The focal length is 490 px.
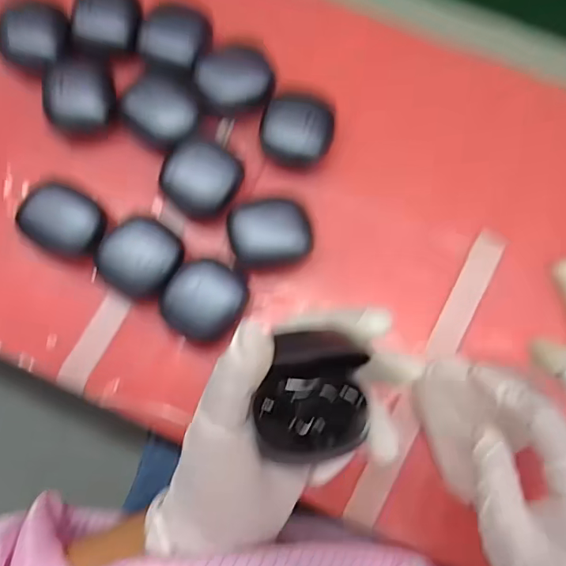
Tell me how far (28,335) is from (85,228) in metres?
0.082

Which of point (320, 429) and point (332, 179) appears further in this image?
point (332, 179)

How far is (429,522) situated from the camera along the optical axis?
0.300 metres

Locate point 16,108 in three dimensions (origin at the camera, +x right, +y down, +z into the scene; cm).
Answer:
(-19.3, -12.6, 35.6)

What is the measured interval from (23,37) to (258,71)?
0.174m

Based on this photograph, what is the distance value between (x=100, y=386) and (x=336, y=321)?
18.9 cm

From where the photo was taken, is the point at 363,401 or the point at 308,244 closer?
the point at 363,401

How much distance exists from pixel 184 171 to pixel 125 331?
0.376ft

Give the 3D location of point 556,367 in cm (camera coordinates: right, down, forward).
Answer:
(14.3, 4.4, 25.2)

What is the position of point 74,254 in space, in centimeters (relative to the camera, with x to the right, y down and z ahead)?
(-14.0, -1.9, 32.9)

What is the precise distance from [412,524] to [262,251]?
196 mm

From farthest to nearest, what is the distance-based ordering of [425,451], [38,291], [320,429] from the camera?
[38,291] → [425,451] → [320,429]

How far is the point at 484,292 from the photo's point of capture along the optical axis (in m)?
0.331

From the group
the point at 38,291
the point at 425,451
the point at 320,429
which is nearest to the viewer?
the point at 320,429

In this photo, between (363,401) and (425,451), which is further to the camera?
(425,451)

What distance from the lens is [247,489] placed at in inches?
8.28

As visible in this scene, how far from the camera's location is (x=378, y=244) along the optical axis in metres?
0.346

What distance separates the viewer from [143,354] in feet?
1.108

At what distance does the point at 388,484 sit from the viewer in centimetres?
30.5

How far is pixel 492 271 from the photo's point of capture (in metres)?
0.331

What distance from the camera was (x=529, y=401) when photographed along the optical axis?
9.42 inches

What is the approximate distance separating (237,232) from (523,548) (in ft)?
0.759

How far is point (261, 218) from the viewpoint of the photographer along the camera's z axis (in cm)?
31.7
